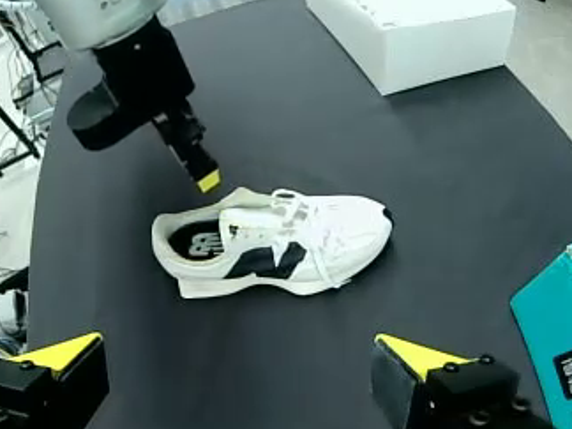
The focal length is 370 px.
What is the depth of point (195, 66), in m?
0.762
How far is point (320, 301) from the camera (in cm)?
43.9
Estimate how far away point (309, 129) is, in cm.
59.0
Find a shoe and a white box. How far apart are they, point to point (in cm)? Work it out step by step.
Shoe: pixel (290, 240), depth: about 41.0 cm
White box: pixel (419, 23), depth: about 47.5 cm
Gap in the image plane: about 38.9 cm
Depth gap = 47.5 - 41.0 = 6.5 cm
Straight-line distance = sqrt(gap in the image plane^2 + depth gap^2) = sqrt(38.9^2 + 6.5^2) = 39.4 cm
